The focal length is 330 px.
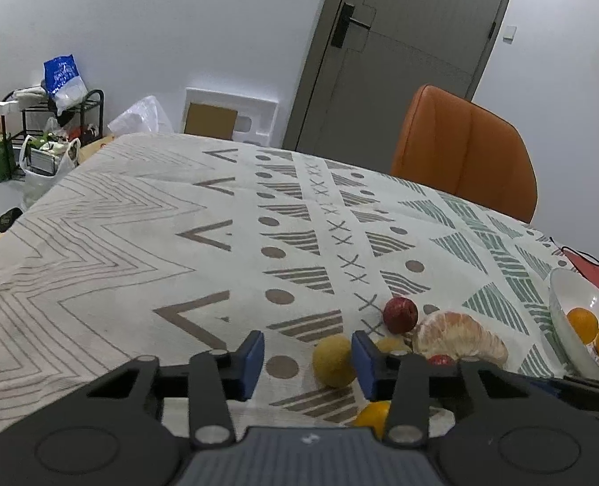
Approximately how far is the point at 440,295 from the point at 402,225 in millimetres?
102

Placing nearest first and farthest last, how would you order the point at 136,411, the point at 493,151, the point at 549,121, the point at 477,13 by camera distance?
the point at 136,411 → the point at 493,151 → the point at 549,121 → the point at 477,13

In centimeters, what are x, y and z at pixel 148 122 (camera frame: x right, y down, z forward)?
(-67.3, -54.3, 130.2)

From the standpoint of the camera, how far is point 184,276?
0.664ft

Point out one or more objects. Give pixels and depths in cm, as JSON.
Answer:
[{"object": "orange chair", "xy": [464, 153], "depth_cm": 71.9}]

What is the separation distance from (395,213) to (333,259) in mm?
136

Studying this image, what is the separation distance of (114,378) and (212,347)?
0.092 metres

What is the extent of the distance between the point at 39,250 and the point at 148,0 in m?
1.610

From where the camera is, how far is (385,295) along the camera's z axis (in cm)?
23.7

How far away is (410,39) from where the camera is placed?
1.324 meters

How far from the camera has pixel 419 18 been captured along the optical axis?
1.258m

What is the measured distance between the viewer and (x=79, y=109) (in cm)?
128.7

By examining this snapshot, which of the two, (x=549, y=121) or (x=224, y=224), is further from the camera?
(x=549, y=121)

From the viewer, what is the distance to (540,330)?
255mm

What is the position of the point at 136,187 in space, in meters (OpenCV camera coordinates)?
(-0.150, -0.052, 0.276)

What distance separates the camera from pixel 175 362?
0.152 m

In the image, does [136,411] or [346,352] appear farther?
[346,352]

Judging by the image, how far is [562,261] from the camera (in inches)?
15.67
